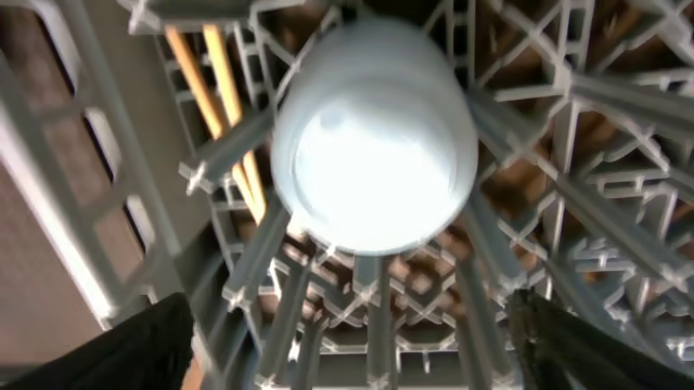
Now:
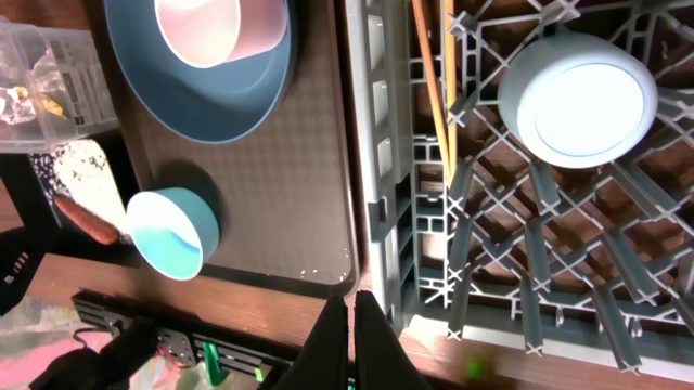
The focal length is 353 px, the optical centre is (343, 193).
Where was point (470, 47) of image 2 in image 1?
[247, 41]
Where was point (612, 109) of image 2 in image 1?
[412, 167]
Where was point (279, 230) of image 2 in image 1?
[66, 307]
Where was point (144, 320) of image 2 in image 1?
out of view
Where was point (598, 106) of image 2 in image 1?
[389, 163]
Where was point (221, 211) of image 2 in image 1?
out of view
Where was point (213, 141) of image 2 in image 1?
out of view
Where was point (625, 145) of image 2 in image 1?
[442, 220]
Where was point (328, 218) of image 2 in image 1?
hidden
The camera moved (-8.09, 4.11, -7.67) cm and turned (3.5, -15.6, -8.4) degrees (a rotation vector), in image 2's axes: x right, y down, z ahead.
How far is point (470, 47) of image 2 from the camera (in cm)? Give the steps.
Same point in image 1: (247, 41)
Lens distortion: small
Corrected for the turn = (247, 41) rotated by (-3.5, 15.6, 8.4) degrees = (366, 65)
Disparity in x = 366 - 470 = -104 px
Pixels from centre = 366 - 343 = 23 px
Depth = (focal length * move right - pixels from centre * move ahead) / disparity = (353 * (-8.09) - 23 * (-7.67)) / (-104) = (-2855.77 - (-176.41)) / (-104) = -2679.36 / (-104) = 25.8 cm
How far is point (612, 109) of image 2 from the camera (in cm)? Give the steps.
Same point in image 1: (412, 167)
Lens distortion: small
Corrected for the turn = (412, 167) rotated by (-3.5, 15.6, 8.4) degrees = (522, 206)
Disparity in y = 206 - 109 = 97 px
Pixels from centre = 206 - 193 = 13 px
Depth = (focal length * move down - pixels from centre * move ahead) / disparity = (353 * 4.11 - 13 * (-7.67)) / 97 = (1450.83 - (-99.71)) / 97 = 1550.54 / 97 = 16.0 cm
